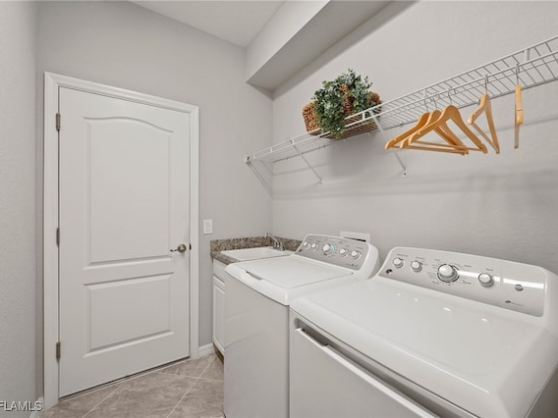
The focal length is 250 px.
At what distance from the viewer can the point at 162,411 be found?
1.58 metres

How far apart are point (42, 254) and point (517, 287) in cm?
239

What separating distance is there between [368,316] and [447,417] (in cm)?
28

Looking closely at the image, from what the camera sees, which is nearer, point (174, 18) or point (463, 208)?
point (463, 208)

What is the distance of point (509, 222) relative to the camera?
1.00 metres

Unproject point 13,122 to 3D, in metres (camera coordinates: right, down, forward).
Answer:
(-1.16, -0.38, 1.16)

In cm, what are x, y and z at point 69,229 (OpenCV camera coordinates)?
(-138, 13, 174)

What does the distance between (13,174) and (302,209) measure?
5.57 feet

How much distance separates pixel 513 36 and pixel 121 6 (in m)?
2.44

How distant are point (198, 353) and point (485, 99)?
246 cm

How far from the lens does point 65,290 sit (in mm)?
1723

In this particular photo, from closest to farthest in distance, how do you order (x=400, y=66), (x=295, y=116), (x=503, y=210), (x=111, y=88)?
(x=503, y=210)
(x=400, y=66)
(x=111, y=88)
(x=295, y=116)

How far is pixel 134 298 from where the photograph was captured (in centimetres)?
193

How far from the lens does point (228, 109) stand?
7.80 ft

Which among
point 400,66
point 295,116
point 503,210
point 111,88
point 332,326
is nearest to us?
point 332,326

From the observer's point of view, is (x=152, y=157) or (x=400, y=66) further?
(x=152, y=157)

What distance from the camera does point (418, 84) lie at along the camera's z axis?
1.33 meters

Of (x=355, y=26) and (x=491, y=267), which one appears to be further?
(x=355, y=26)

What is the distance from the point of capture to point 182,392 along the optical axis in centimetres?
175

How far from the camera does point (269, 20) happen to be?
2071 mm

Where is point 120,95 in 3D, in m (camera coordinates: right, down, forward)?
(-1.14, -0.82, 1.89)

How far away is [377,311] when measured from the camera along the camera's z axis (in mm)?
799

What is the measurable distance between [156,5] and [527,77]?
2.38 meters
